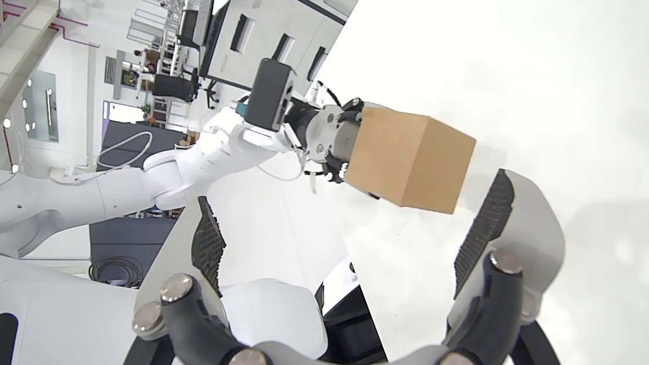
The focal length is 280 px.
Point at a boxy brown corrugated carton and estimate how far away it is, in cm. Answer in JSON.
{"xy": [408, 160], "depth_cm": 24.4}
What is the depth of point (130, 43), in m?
4.887
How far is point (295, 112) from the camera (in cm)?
36.9
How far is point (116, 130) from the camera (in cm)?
360.9
